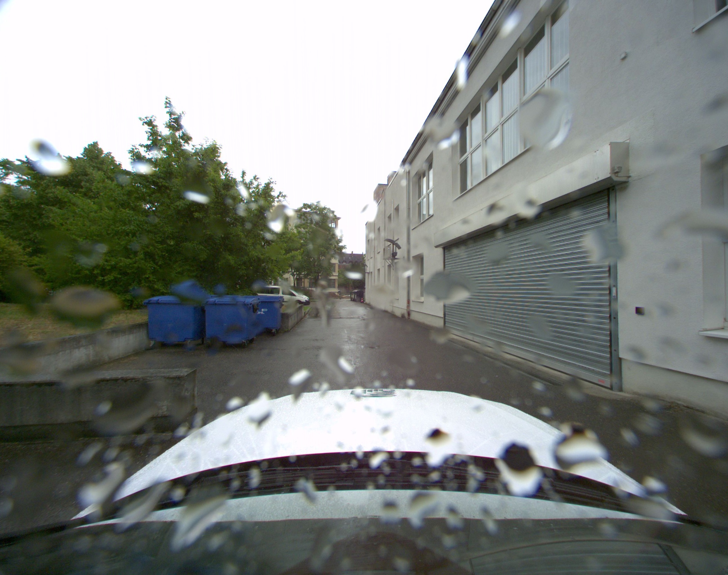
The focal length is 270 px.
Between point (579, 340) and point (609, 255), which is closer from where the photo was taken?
point (609, 255)

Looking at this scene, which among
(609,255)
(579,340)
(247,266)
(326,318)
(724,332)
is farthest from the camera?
(326,318)

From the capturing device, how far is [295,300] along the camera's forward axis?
23600mm

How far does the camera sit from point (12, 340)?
4737 millimetres

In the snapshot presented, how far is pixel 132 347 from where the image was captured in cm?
628

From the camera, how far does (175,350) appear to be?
6824mm

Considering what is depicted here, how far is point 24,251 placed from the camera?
1092cm

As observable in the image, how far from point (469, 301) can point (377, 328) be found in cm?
413

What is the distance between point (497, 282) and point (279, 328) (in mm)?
7089

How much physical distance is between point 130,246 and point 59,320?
10.5 ft

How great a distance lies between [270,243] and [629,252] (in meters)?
13.2

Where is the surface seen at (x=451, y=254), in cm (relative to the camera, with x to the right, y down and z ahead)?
(302, -113, 995)

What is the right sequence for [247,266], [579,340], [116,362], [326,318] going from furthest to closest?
[326,318] > [247,266] > [116,362] > [579,340]

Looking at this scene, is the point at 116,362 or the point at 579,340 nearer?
the point at 579,340

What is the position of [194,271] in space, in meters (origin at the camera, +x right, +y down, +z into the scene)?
(-7.53, -0.59, 11.75)

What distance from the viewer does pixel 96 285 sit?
31.9 ft

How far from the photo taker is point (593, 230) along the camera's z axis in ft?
15.1

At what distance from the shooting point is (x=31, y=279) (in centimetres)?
932

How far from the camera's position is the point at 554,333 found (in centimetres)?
541

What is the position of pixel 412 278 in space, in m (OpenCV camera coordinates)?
(2.29, -0.36, 14.48)

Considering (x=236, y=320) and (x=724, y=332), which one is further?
(x=236, y=320)

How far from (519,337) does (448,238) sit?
4.06 meters

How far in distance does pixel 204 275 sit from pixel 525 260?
12.5 metres
